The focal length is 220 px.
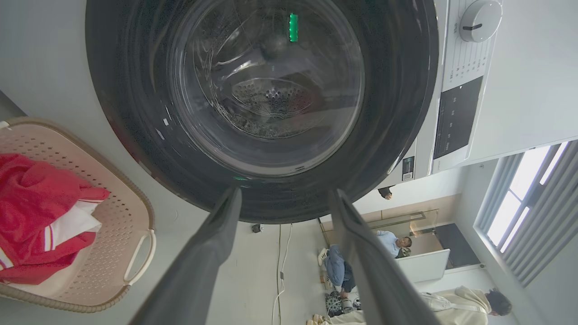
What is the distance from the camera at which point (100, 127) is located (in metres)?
0.331

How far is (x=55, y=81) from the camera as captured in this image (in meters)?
0.279

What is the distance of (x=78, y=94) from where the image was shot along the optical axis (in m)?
0.293

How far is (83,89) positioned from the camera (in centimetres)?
28.9

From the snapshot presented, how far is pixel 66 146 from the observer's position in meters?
0.338

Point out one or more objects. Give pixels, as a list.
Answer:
- seated person (393, 244)
- door (397, 90)

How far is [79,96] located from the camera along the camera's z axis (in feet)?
0.968

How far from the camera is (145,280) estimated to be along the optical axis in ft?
1.753
